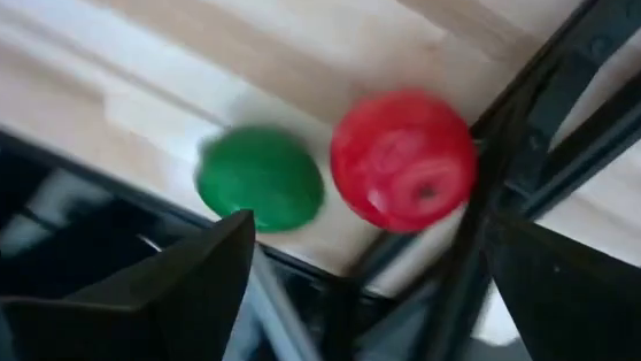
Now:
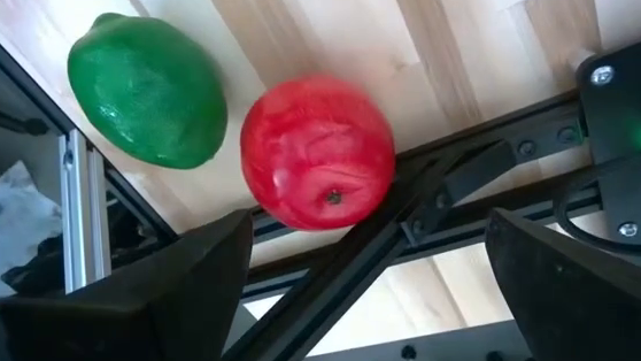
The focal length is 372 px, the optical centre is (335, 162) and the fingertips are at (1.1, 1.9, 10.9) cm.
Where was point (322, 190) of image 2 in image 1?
[413, 190]
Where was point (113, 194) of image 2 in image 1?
[279, 267]
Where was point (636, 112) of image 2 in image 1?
out of view
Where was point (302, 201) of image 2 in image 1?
[402, 208]
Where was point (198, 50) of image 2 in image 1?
[269, 130]
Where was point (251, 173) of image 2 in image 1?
[352, 204]
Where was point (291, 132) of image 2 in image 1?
[364, 157]
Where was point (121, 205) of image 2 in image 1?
[288, 272]
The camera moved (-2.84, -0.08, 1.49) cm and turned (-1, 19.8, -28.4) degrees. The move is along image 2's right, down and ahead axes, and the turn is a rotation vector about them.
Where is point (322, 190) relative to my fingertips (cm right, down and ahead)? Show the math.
Same point in image 1: (413, 190)
Lens distortion: small
Corrected for the turn = (413, 190) rotated by (1, -19.8, 28.4) degrees = (267, 186)
Disparity in x = 267 − 322 = -55 px
Pixels from centre = 267 − 335 = -68 px
Depth = (focal length × move right − pixels from centre × move ahead) / disparity = (372 × (-2.84) − (-68) × 1.49) / (-55) = (-1056.48 − (-101.32)) / (-55) = -955.16 / (-55) = 17.4 cm
Right of the camera = (x − centre x) × depth / focal length = (322 − 335) × 17.4 / 372 = -0.6 cm
Down from the camera = (y − centre y) × depth / focal length = (190 − 162) × 17.4 / 372 = 1.3 cm
From the fingertips = (right, down, depth) − fingertips = (-0.6, 1.3, 17.4) − (1.1, 1.9, 10.9) = (-1.7, -0.6, 6.5) cm
If I closed now, would that point be between the fingertips? no
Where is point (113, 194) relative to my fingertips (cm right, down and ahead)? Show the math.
Same point in image 1: (279, 267)
Lens distortion: small
Corrected for the turn = (279, 267) rotated by (1, -19.8, 28.4) degrees = (89, 196)
Disparity in x = 89 − 113 = -24 px
Pixels from centre = 89 − 335 = -246 px
Depth = (focal length × move right − pixels from centre × move ahead) / disparity = (372 × (-2.84) − (-246) × 1.49) / (-24) = (-1056.48 − (-366.54)) / (-24) = -689.94 / (-24) = 28.7 cm
Right of the camera ≈ -17.3 cm
Down from the camera ≈ 2.5 cm
From the fingertips = (right, down, depth) − fingertips = (-17.3, 2.5, 28.7) − (1.1, 1.9, 10.9) = (-18.4, 0.6, 17.8) cm
If I closed now, would that point be between the fingertips? no
